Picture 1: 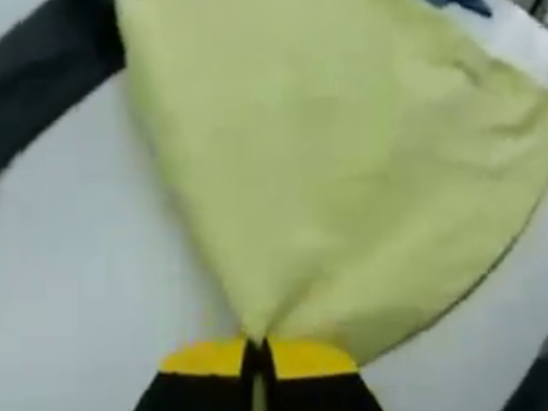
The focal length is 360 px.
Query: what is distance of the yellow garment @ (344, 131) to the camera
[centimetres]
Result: ~19.8 cm.
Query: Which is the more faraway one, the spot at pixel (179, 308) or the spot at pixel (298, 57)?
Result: The spot at pixel (298, 57).
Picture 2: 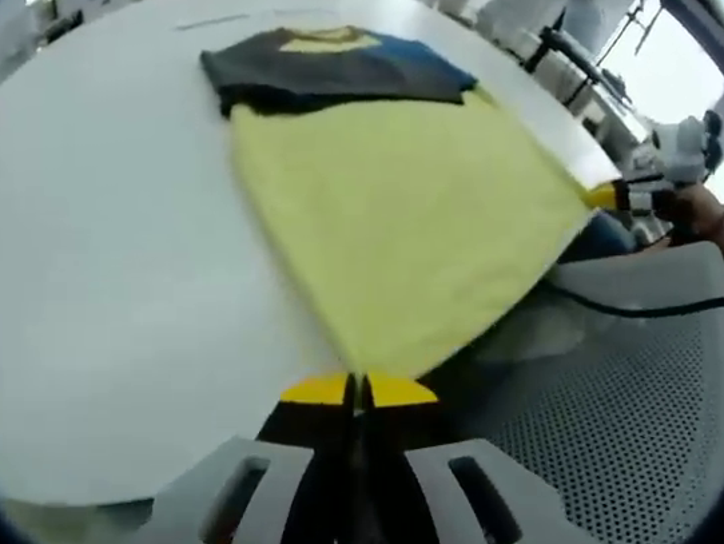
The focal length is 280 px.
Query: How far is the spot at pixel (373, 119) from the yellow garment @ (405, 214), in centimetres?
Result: ~10.3 cm.
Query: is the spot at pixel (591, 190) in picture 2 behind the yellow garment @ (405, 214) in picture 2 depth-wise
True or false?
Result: True.
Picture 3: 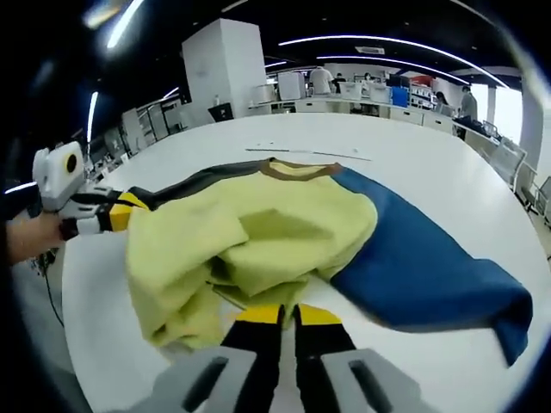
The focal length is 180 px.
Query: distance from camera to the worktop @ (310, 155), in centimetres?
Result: ~33.8 cm.
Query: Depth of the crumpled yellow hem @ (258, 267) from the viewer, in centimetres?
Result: ~11.2 cm.
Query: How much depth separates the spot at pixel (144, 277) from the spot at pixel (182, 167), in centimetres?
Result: ~33.8 cm.
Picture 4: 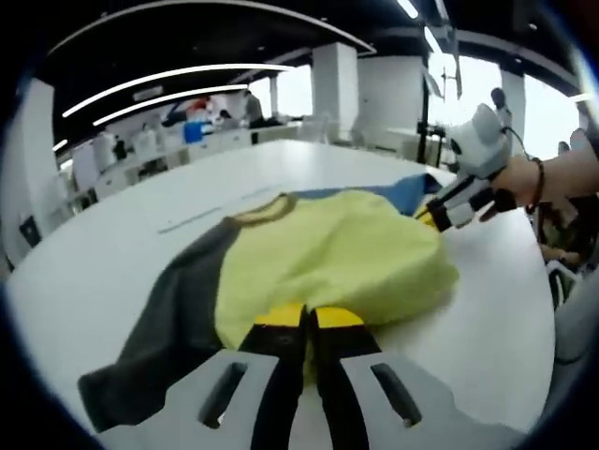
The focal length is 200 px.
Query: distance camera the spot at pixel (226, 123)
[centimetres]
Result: ~372.8 cm.
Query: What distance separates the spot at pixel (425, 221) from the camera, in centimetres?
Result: ~22.0 cm.
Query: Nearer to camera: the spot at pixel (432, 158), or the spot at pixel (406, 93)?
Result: The spot at pixel (432, 158).
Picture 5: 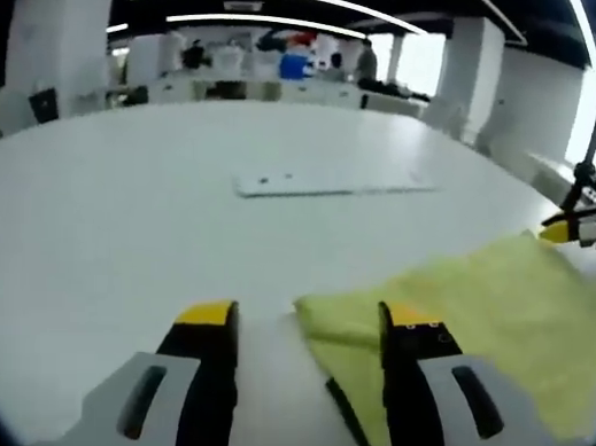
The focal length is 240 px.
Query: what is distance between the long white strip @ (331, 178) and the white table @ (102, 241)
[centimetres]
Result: ~26.1 cm.
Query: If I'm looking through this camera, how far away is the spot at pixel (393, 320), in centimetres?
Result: ~9.2 cm.
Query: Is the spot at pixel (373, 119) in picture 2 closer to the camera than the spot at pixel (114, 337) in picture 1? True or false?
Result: False.
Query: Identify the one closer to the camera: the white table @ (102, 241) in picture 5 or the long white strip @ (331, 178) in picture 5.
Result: The white table.
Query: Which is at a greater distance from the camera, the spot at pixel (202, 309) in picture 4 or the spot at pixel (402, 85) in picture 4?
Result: The spot at pixel (402, 85) in picture 4.
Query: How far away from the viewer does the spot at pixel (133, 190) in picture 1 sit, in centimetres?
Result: ~16.2 cm.
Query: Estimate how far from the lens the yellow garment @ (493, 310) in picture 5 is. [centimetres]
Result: ~13.7 cm.
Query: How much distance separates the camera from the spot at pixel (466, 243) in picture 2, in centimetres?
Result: ~18.3 cm.
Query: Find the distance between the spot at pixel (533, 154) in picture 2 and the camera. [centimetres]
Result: ~28.3 cm.
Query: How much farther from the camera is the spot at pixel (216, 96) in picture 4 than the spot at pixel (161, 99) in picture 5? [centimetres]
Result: 345.2 cm.
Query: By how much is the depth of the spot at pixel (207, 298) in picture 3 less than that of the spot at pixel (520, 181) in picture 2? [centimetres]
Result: 12.1 cm.
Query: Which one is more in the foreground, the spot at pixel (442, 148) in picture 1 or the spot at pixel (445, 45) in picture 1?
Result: The spot at pixel (442, 148) in picture 1.
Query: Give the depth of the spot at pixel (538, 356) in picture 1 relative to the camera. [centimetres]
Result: ~14.9 cm.
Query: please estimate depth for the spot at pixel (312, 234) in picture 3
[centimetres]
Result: ~12.7 cm.
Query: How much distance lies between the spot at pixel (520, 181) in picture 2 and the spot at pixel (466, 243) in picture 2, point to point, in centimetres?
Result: ~12.6 cm.
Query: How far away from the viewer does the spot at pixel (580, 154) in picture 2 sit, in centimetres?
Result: ~35.6 cm.
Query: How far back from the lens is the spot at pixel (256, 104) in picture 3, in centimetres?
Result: ~225.7 cm.
